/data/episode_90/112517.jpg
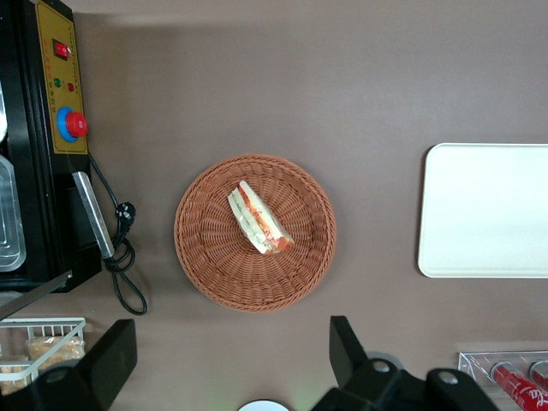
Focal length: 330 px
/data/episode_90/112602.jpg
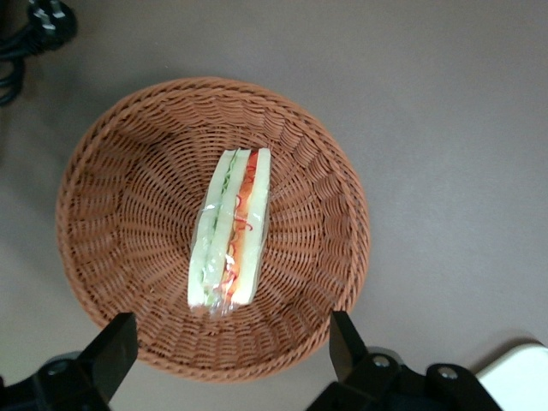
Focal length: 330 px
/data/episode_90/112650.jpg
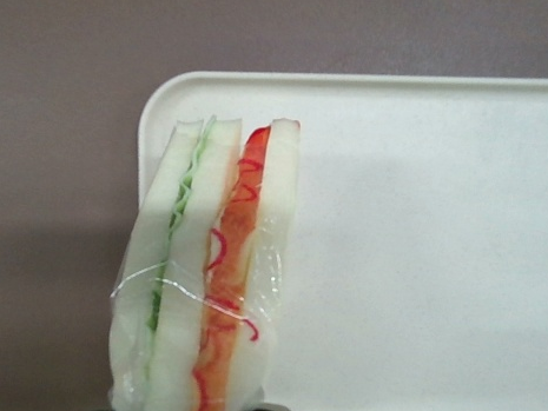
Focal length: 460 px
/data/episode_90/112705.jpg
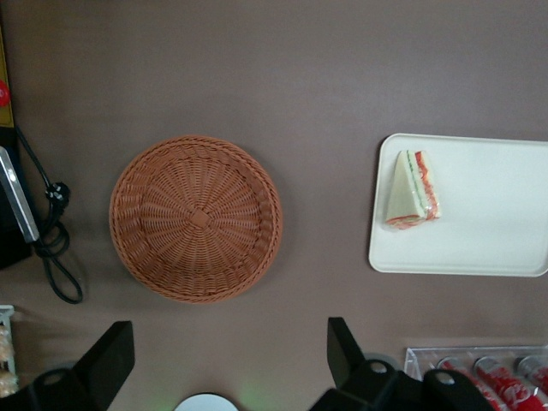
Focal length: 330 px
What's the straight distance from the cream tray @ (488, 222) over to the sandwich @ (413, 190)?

202 millimeters

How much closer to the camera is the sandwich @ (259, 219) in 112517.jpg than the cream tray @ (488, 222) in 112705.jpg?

98 millimeters

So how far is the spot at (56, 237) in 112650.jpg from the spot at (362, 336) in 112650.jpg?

195 millimeters

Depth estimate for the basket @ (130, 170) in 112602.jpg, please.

338 millimeters

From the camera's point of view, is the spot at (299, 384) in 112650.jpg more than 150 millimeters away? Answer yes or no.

Yes

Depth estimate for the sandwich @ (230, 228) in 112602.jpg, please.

259 millimeters

